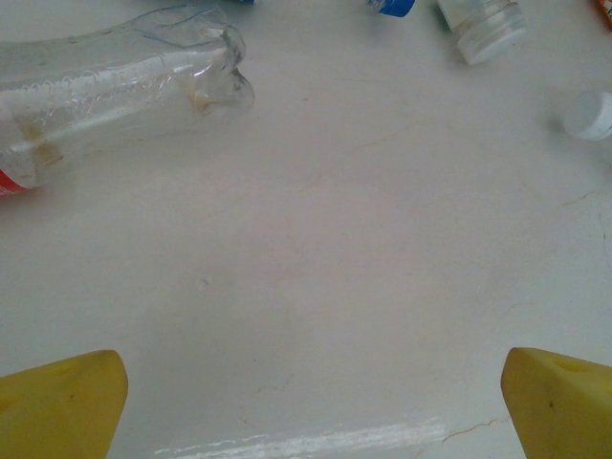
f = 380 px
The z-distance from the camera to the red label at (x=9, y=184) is 161mm.
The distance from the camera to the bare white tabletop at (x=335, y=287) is 226mm.
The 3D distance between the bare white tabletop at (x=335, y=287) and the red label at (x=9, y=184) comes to 169mm.
